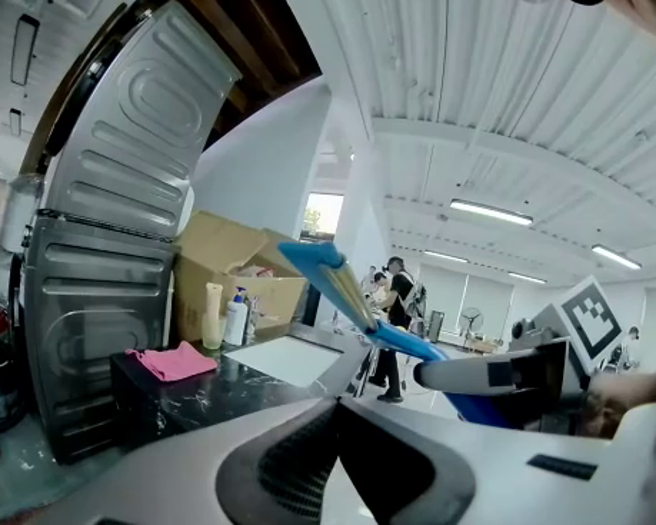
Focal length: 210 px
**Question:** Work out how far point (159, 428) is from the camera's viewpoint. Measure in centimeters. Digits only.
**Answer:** 26.1

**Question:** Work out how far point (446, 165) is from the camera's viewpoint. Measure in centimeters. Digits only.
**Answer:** 244.1

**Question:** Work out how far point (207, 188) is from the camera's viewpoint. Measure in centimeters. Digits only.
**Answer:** 182.8

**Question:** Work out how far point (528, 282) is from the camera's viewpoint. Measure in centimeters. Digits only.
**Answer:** 326.2

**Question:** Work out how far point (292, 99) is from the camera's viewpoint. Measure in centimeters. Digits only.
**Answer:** 168.3

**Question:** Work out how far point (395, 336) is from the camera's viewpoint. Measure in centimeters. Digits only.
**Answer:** 17.7

